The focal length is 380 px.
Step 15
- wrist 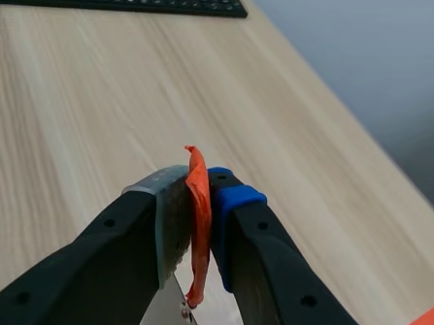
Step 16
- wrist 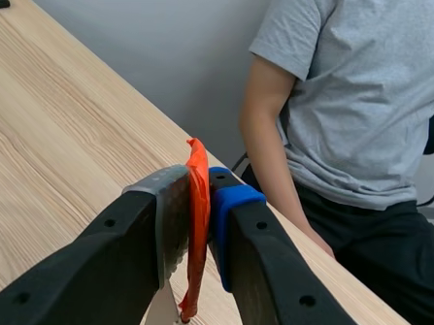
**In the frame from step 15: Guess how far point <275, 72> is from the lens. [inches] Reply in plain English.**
Roughly 21.3 inches from the viewpoint.

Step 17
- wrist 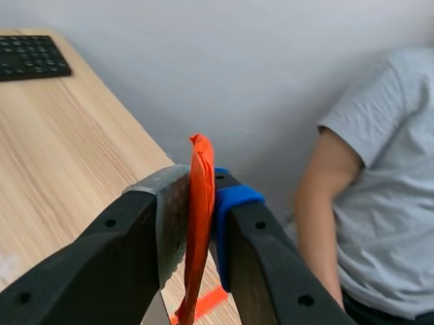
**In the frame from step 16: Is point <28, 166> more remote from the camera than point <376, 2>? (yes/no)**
no

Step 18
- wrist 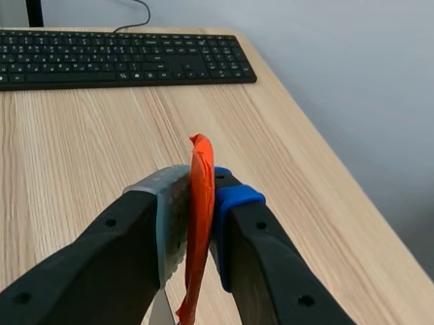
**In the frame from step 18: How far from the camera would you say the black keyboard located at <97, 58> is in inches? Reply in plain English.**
21.5 inches.

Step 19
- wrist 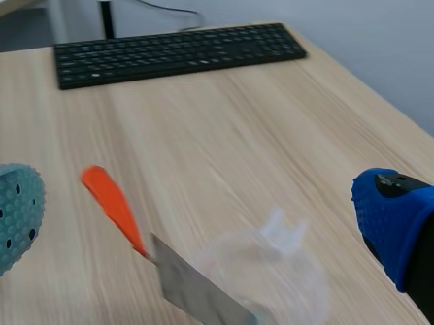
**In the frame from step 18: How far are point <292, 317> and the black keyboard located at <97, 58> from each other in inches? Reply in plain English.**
21.5 inches

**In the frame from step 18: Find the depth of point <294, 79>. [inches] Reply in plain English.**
Depth: 28.8 inches.

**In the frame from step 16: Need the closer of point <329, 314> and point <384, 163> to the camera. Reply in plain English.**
point <329, 314>

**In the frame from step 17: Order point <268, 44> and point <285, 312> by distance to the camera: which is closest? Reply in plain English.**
Closer: point <285, 312>

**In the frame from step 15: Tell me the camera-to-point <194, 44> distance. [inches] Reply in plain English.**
The depth is 20.5 inches.

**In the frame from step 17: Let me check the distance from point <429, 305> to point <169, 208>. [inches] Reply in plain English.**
Around 34.2 inches, point to point.

